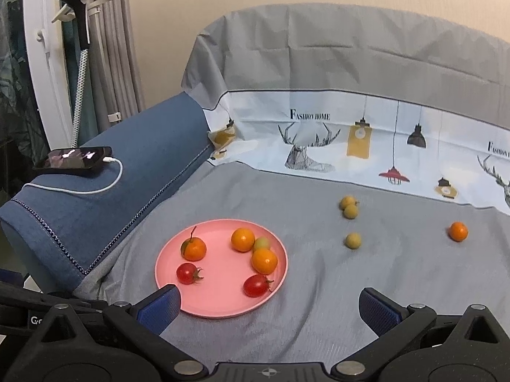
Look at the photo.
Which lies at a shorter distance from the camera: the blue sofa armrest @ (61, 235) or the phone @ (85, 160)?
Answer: The blue sofa armrest is closer to the camera.
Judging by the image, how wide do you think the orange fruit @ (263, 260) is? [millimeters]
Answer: That'd be about 39 mm.
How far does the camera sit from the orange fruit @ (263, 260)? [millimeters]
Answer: Maybe 397 mm.
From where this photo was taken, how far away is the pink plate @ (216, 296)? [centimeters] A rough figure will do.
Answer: Estimated at 37 cm.
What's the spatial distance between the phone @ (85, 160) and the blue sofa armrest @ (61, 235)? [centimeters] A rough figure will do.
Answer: roughly 14 cm
